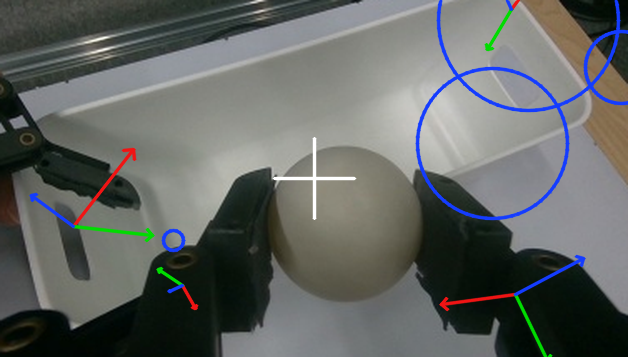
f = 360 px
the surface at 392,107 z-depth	29.0 cm
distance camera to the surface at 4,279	22.5 cm
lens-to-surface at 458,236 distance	7.4 cm
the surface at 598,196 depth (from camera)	28.6 cm
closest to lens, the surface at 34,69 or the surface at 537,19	The surface at 537,19
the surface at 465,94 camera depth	27.3 cm
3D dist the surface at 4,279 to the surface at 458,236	27.8 cm
